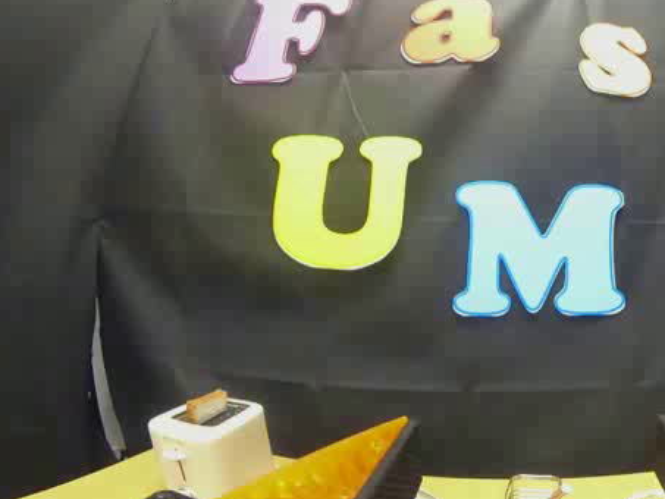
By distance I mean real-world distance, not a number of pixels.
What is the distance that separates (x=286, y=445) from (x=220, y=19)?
124.3cm

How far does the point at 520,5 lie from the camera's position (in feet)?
3.093

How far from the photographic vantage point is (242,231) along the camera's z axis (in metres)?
1.052

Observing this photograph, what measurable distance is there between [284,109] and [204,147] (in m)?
0.225

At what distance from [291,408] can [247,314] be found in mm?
235

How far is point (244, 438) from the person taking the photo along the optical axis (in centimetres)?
73.0

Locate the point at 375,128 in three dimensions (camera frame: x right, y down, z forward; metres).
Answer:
(0.078, -0.289, 0.988)

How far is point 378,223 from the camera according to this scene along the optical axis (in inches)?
37.15

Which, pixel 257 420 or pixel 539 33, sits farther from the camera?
pixel 539 33

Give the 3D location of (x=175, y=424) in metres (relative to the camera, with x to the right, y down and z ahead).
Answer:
(-0.263, 0.285, 0.656)

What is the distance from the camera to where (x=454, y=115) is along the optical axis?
935 millimetres

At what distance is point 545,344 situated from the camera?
788 millimetres

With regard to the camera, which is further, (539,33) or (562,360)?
(539,33)

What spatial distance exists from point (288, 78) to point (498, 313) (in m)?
0.779

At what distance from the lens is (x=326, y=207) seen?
0.991 metres

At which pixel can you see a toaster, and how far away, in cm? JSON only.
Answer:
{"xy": [212, 443], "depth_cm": 65.1}

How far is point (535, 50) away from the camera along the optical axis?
90.2 cm

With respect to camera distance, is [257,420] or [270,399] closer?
[257,420]
